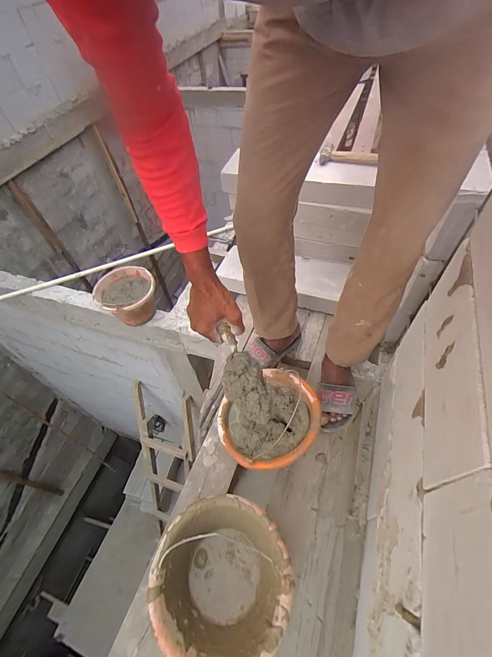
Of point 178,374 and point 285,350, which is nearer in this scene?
point 285,350

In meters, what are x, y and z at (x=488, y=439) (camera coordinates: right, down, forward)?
(0.288, 0.132, 0.354)

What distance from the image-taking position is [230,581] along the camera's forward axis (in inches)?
25.29

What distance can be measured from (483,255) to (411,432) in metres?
0.363

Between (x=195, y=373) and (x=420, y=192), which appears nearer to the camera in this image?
(x=420, y=192)

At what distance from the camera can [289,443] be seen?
71.7 centimetres

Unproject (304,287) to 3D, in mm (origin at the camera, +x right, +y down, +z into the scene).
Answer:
(220, -154, 1109)

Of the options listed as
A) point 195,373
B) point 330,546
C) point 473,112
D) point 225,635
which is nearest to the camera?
point 473,112

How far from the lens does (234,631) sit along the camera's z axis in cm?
57.7

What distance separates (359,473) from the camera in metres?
0.973

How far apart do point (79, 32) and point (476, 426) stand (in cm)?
60.5

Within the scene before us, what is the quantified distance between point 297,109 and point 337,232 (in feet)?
2.057

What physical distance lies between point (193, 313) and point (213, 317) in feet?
0.159

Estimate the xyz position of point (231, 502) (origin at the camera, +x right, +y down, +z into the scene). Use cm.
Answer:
(-2.9, 35.8, 61.4)

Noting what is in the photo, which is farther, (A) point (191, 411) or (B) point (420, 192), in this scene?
(A) point (191, 411)

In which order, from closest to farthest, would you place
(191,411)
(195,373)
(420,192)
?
(420,192)
(195,373)
(191,411)

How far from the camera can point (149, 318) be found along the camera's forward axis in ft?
4.474

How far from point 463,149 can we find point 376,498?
30.72 inches

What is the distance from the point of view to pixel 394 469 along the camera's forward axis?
26.13 inches

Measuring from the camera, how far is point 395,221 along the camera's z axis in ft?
1.692

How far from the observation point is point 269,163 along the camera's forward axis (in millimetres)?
539

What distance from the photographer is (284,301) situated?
2.729 ft

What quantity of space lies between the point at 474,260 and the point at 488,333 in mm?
160
